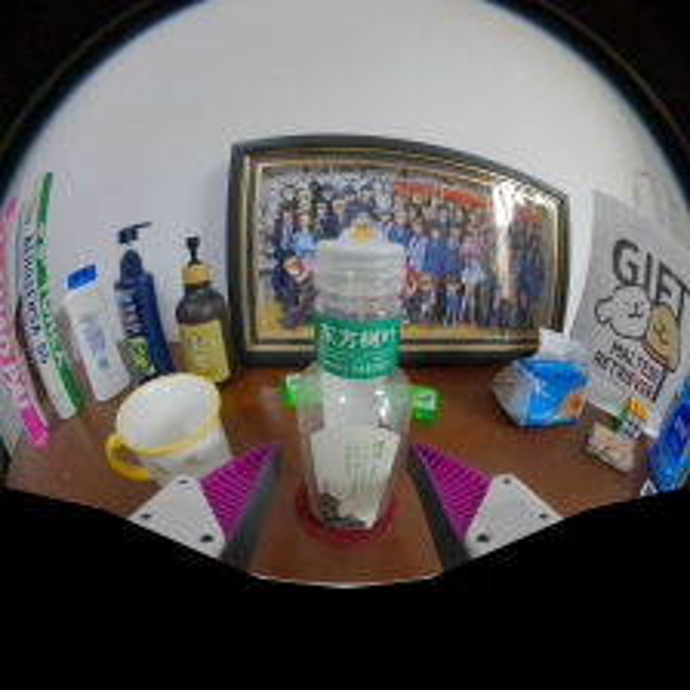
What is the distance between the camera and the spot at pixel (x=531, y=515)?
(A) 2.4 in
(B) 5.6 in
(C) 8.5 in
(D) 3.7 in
A
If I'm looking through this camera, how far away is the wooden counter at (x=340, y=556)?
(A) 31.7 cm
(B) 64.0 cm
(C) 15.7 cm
C
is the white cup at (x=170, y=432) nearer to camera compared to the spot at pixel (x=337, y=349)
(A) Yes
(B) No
B
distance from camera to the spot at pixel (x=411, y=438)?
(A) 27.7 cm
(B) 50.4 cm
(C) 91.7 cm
A
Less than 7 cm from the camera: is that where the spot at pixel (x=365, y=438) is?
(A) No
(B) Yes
A
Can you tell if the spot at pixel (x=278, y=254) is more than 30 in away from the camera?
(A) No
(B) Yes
A
